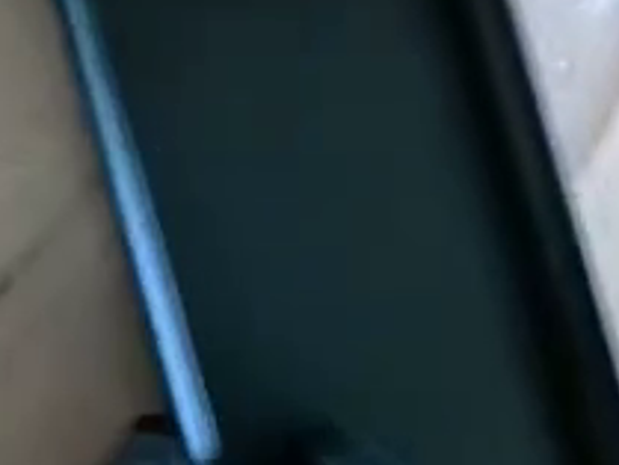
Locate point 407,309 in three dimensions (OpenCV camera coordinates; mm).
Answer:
(10, 8, 102)

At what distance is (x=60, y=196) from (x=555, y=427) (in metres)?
0.056

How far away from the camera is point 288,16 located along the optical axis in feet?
0.333

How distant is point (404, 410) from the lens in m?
0.100

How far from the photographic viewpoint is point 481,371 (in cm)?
10.3

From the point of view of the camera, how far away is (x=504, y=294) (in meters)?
0.104

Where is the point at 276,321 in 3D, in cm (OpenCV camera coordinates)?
(-0.4, 0.9, 9.8)

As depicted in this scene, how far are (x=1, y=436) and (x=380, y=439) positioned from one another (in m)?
0.038

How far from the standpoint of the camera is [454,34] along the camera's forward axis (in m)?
0.106

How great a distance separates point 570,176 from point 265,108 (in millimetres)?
32

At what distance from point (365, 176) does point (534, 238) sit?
0.019 metres

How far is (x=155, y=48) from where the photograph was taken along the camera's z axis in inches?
3.83

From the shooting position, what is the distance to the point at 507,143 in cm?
10.5

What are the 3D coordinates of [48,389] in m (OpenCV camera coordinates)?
(-0.025, 0.015, 0.088)

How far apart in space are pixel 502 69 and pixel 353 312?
0.097ft

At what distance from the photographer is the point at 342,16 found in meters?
0.103

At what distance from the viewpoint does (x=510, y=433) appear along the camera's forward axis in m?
0.103
